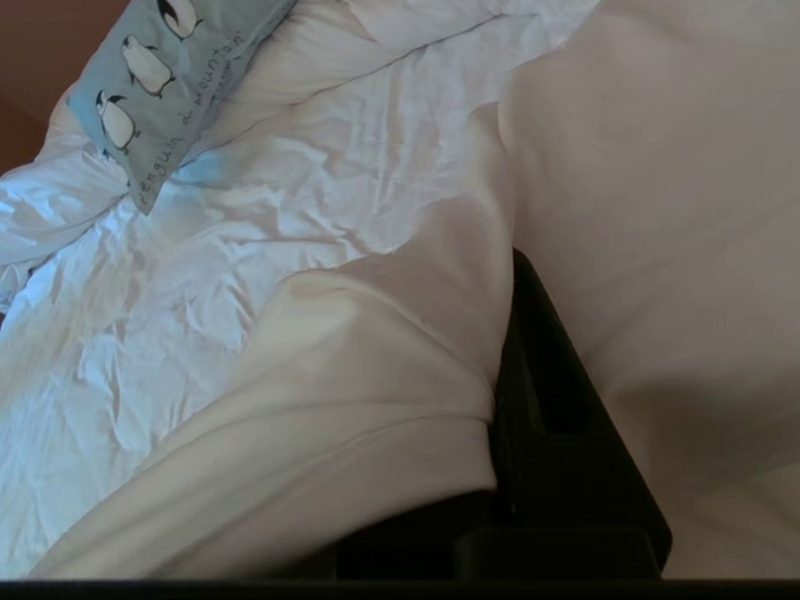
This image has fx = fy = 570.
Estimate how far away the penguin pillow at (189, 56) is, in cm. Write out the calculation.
Physical size ~ 23.3 cm
Endpoints: (124, 10), (233, 87)
Size in the image = sqrt((233 - 124)**2 + (87 - 10)**2) = 133 px
Depth = focal length * physical size / size in the image = 570 * 23.3 / 133 = 99.9 cm
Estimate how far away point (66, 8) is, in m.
2.193
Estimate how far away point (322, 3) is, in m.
0.988
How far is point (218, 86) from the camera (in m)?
1.055
